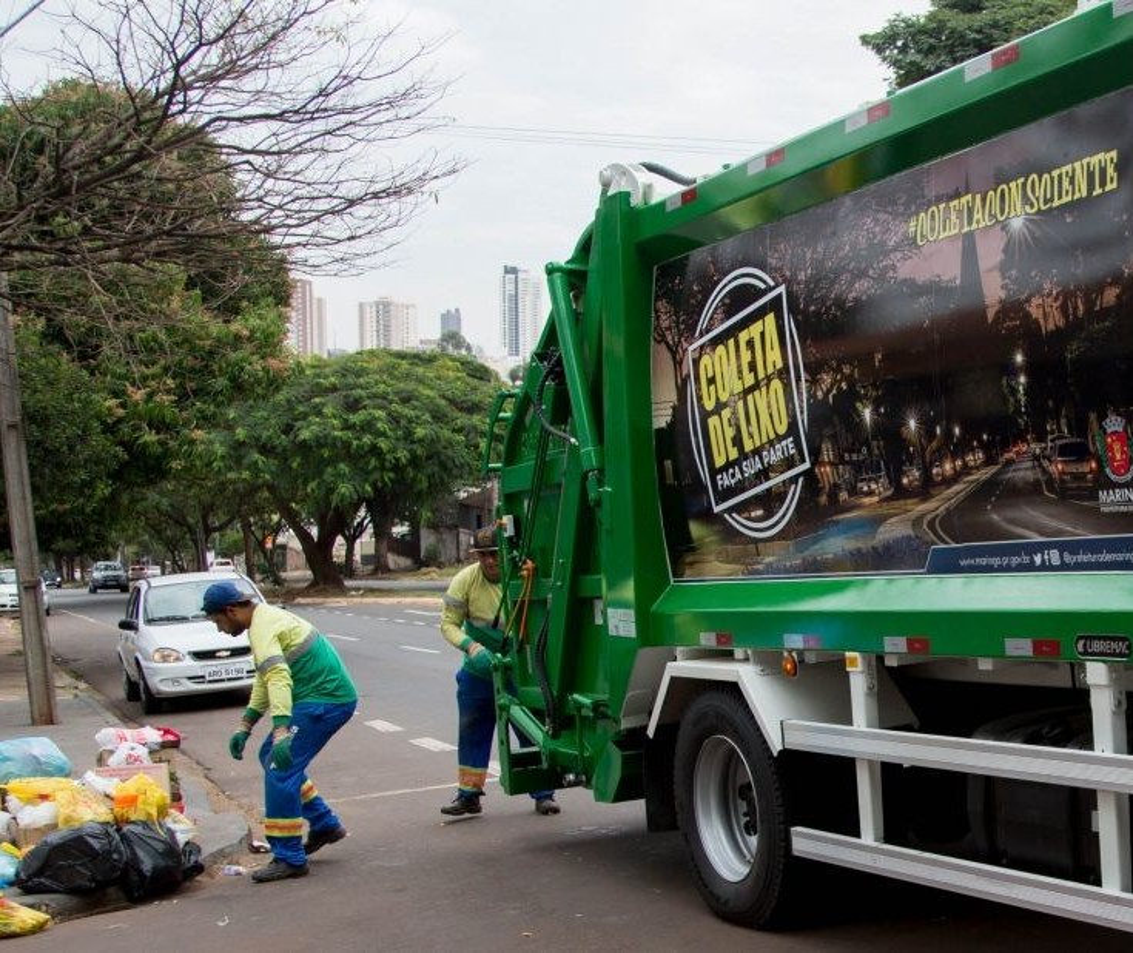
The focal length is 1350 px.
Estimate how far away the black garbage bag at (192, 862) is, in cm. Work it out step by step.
Opposite edges: (190, 840), (192, 879)
Physical size ≈ 20.8 cm
Apparent size = √((192 − 190)² + (879 − 840)²) = 39 px
Distance = focal length × physical size ÷ apparent size = 1350 × 20.8 ÷ 39 = 720.0 cm
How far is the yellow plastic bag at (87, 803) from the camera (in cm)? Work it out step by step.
Opposite edges: (55, 806), (110, 806)
Physical size ≈ 29.1 cm
Apparent size = 110 − 55 = 55 px
Distance = focal length × physical size ÷ apparent size = 1350 × 29.1 ÷ 55 = 714.3 cm
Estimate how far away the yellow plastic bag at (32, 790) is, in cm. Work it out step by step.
Opposite edges: (0, 788), (72, 783)
Physical size ≈ 39.0 cm
Apparent size = √((72 − 0)² + (788 − 783)²) = 72 px
Distance = focal length × physical size ÷ apparent size = 1350 × 39.0 ÷ 72 = 731.2 cm
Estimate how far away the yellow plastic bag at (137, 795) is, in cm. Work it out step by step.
Opposite edges: (112, 798), (169, 798)
Physical size ≈ 30.2 cm
Apparent size = 169 − 112 = 57 px
Distance = focal length × physical size ÷ apparent size = 1350 × 30.2 ÷ 57 = 715.3 cm
